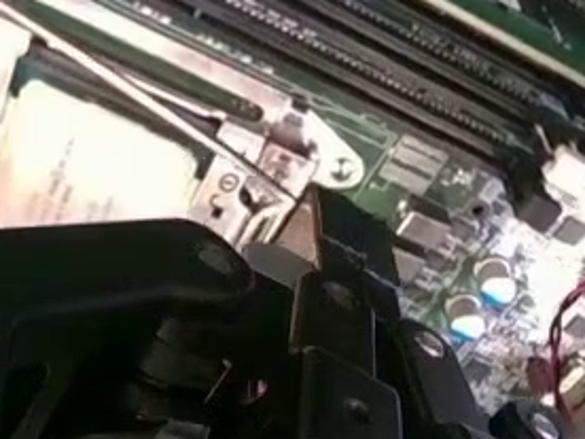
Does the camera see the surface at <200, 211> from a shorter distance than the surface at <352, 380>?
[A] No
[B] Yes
A
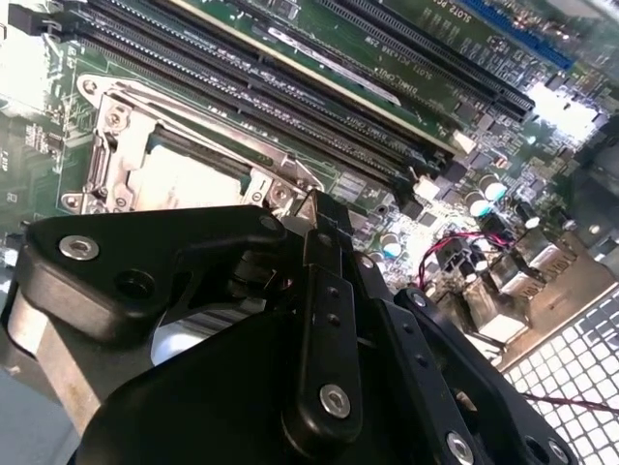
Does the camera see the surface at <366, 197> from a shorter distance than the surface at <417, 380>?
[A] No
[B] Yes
A
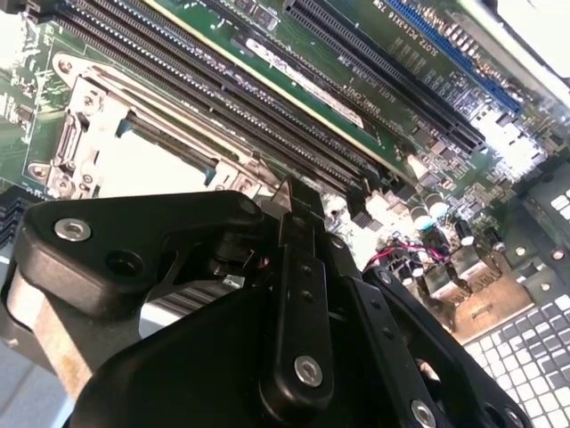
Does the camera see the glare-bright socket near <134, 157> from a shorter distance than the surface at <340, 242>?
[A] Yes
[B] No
B
